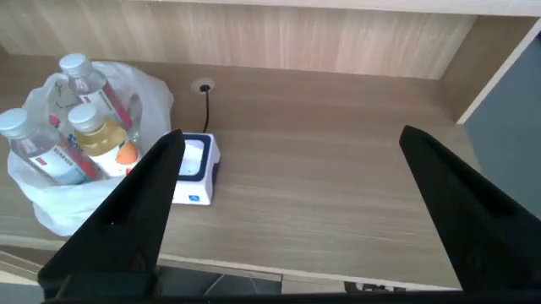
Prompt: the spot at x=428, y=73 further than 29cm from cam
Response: yes

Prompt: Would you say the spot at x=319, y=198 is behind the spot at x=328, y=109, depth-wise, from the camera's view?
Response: no

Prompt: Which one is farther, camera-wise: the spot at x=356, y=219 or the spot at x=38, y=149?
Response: the spot at x=356, y=219

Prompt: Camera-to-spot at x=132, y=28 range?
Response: 61.6cm

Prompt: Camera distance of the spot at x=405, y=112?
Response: 58.5cm

